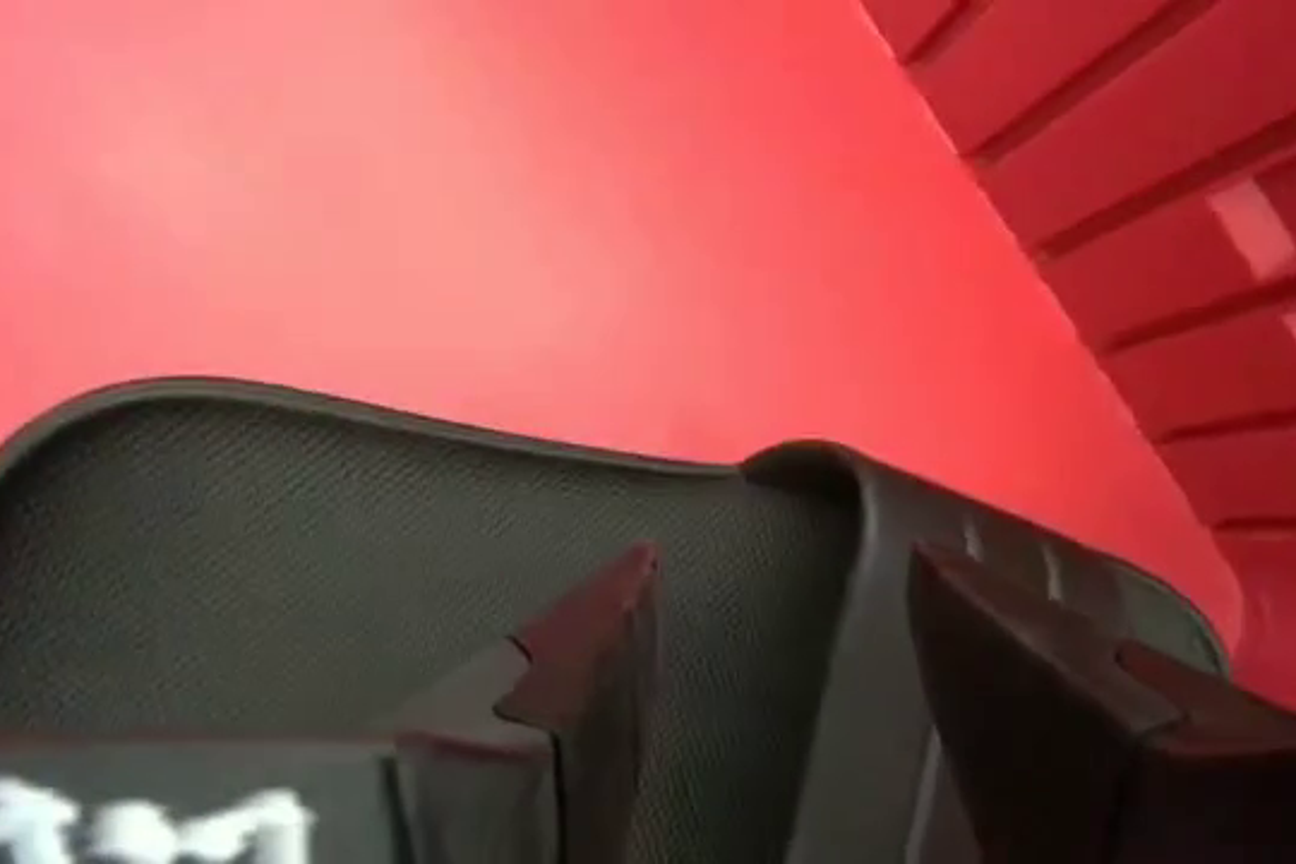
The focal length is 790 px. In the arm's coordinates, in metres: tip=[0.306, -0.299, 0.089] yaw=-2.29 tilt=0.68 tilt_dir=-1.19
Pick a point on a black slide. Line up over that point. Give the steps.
Black slide: pixel (298, 565)
Spot straight below the gripper: (640, 593)
Error right in the image ≈ -0.069 m
Error up in the image ≈ 0.003 m
Image right, in the arm's axes = (cos(yaw), sin(yaw)) = (cos(-2.29), sin(-2.29)) = (-0.659, -0.752)
Image up, in the arm's axes = (-sin(yaw), cos(yaw)) = (0.752, -0.659)
Move = error right × image right + error up × image up = -0.069 × (-0.659, -0.752) + 0.003 × (0.752, -0.659) = (0.048, 0.050) m
Goal = tip + move = (0.306, -0.299) + (0.048, 0.050) = (0.354, -0.249) m
Length of the move = √(0.048² + 0.050²) = 0.069 m
Lined up before the move (within 0.02 m)? 0.069 ≥ 0.02, so no
